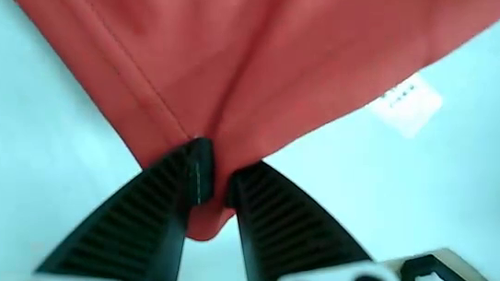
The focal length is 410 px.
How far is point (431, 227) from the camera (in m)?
0.195
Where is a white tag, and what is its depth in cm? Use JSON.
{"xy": [407, 104], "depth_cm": 16.5}
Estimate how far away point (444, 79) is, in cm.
16.1
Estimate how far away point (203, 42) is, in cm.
14.0
